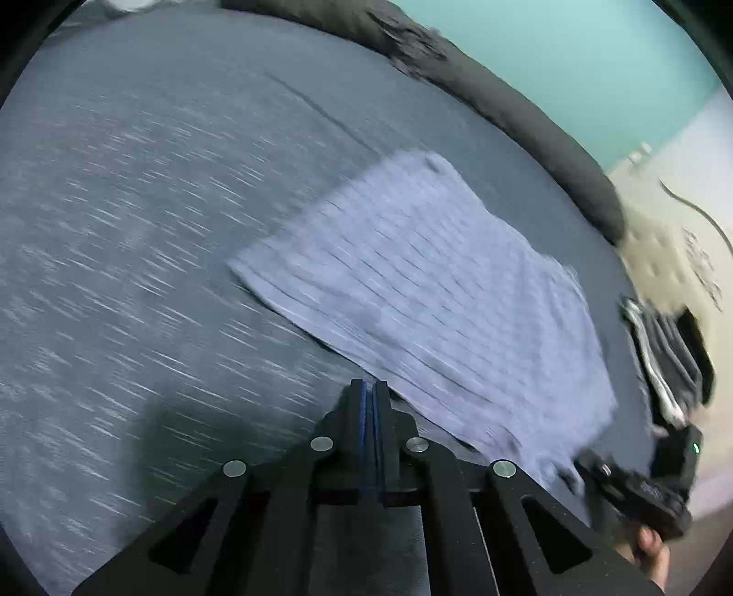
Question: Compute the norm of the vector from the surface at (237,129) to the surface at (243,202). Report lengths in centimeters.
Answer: about 7.1 cm

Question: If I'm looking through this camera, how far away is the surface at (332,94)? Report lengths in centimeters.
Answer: about 23.6 cm

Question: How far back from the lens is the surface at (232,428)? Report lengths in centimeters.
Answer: about 8.8 cm

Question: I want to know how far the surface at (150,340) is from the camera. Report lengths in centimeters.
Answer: about 8.3 cm

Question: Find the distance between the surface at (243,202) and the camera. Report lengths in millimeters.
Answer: about 129 mm

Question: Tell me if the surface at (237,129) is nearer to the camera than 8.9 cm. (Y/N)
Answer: N

